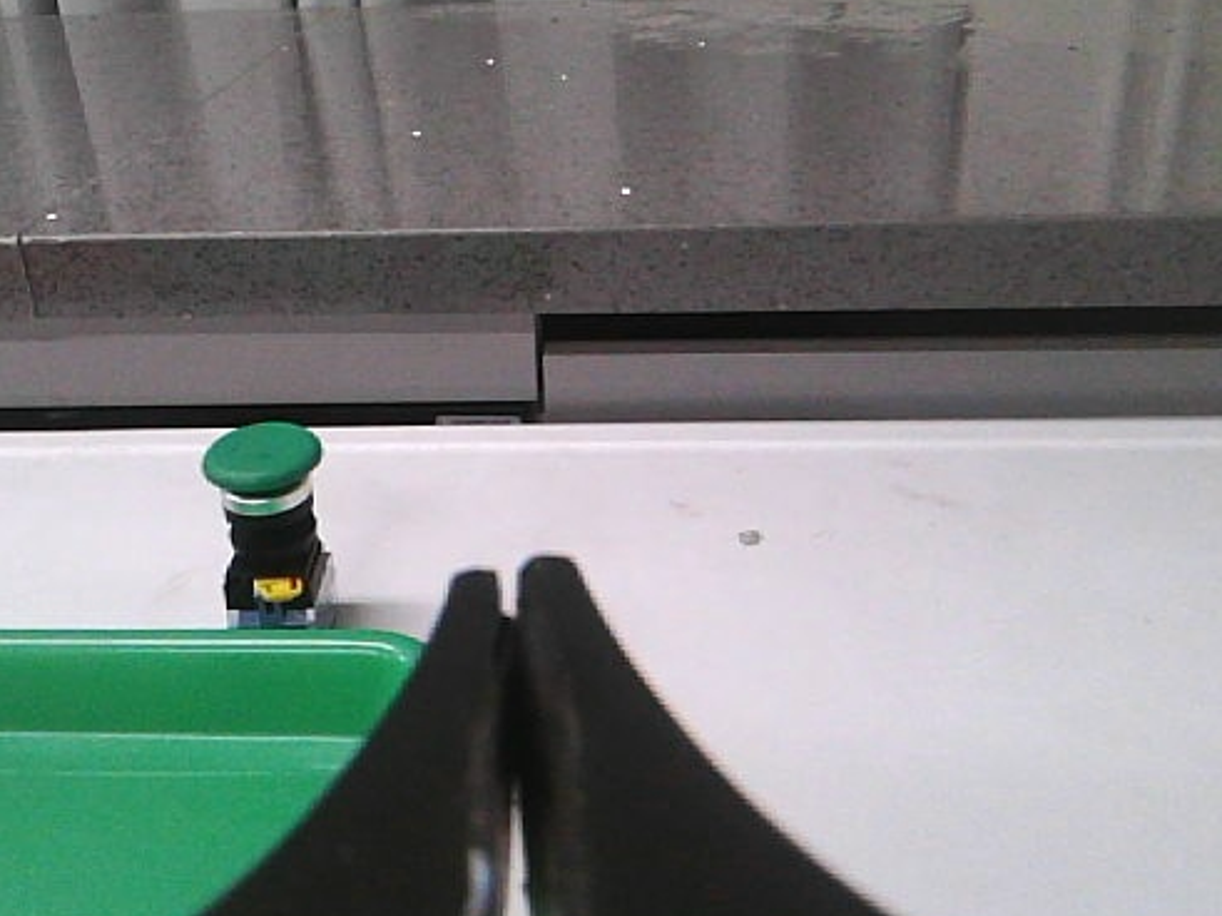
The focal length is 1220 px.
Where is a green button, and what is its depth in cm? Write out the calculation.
Location: (270, 456)
Edges: (205, 458), (319, 458)
Size in the image = 319 - 205 = 114 px
True size ≈ 3.7 cm
Depth = focal length · true size / size in the image = 1220 · 3.7 / 114 = 39.6 cm
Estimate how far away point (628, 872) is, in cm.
6.6
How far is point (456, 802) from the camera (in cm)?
7.4
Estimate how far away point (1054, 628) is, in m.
0.418
